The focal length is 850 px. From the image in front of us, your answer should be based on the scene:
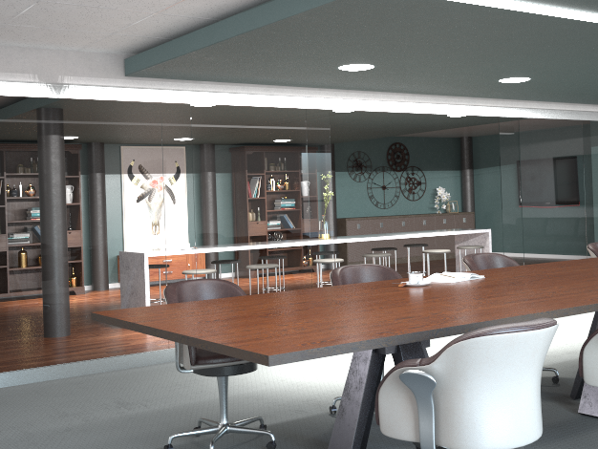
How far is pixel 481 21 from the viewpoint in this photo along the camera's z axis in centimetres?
436

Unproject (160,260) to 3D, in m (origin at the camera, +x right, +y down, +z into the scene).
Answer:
(-1.00, 0.26, 6.17)

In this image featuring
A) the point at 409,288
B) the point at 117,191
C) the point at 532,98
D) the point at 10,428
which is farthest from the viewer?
the point at 532,98

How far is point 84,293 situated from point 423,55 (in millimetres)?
2787

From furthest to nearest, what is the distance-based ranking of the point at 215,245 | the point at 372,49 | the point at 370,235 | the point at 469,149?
the point at 469,149 > the point at 370,235 > the point at 215,245 > the point at 372,49

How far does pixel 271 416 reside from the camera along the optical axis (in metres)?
4.50

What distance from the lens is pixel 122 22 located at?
4891 millimetres

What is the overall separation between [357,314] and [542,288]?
106 centimetres

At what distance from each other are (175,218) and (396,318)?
3.54 meters

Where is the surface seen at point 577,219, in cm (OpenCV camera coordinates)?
(292, -5, 876)

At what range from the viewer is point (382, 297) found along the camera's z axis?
358 centimetres

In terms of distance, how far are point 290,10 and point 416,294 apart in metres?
1.53

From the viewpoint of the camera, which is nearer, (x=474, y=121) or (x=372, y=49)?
(x=372, y=49)

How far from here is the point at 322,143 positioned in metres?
6.97

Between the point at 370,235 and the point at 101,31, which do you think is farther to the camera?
the point at 370,235

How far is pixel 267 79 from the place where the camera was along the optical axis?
6.24 metres

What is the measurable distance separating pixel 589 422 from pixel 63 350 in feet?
11.3

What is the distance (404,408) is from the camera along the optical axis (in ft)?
8.32

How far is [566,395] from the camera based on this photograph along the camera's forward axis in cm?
466

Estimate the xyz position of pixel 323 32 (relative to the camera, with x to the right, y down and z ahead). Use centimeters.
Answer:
(13, -104, 453)

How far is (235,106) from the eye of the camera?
6509 mm

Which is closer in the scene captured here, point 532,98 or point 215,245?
point 215,245

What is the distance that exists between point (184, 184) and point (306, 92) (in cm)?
127
